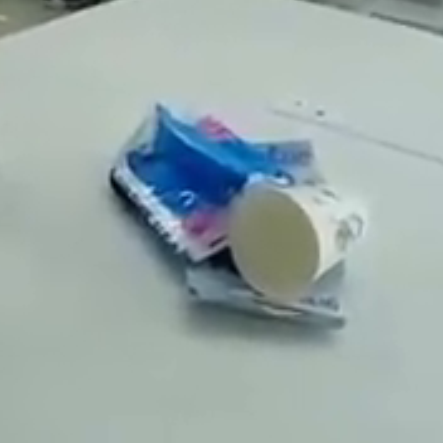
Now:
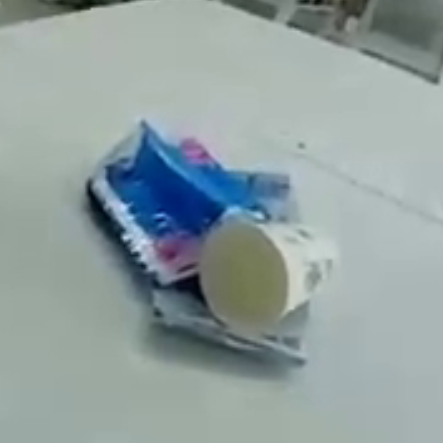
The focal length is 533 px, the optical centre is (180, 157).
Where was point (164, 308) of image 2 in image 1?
[198, 285]
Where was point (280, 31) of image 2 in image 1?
[290, 5]
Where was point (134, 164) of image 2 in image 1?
[154, 148]
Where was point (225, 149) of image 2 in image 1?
[243, 123]
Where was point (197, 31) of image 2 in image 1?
[206, 15]
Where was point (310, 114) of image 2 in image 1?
[325, 80]
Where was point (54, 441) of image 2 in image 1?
[100, 428]
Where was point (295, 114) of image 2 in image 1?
[310, 82]
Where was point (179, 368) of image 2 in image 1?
[219, 342]
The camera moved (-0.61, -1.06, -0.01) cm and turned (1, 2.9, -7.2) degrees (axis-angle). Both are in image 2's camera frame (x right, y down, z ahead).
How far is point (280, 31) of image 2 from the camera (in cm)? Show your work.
Same point in image 1: (290, 5)
Lens distortion: too large to triangulate
Depth by eye ~ 113.0 cm
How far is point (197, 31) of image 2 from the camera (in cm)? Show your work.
Same point in image 1: (206, 15)
Lens distortion: small
Without the rotation = (206, 15) rotated by (-1, -2.9, 7.2) degrees = (196, 28)
Disparity in y = 28 - 31 = -3 px, too small to triangulate
Depth by eye ~ 98.7 cm
